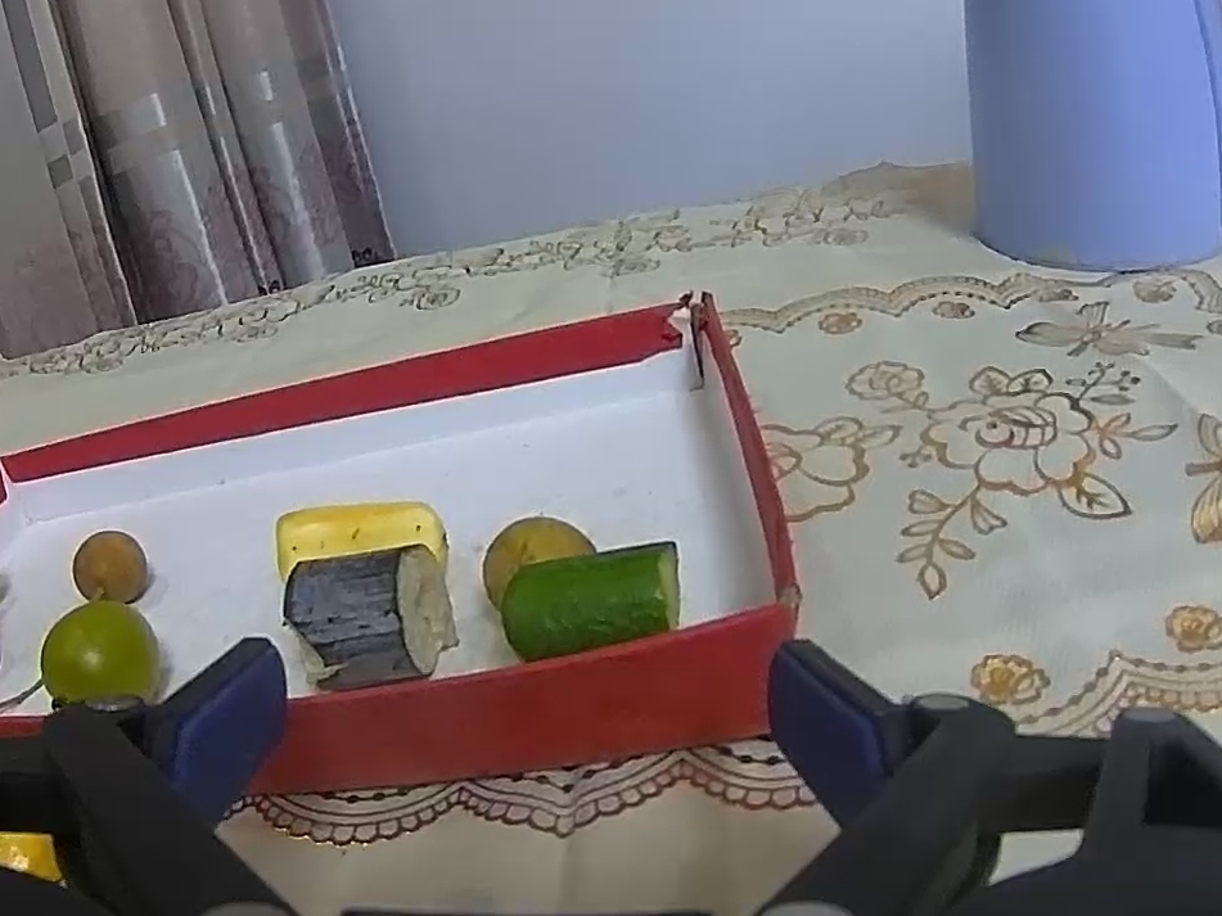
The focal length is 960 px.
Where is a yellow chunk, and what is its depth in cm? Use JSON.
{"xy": [316, 531], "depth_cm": 27.0}
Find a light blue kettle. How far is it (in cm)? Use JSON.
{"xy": [1109, 113], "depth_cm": 37.2}
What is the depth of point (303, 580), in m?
0.23
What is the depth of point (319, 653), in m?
0.23
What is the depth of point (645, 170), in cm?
117.9
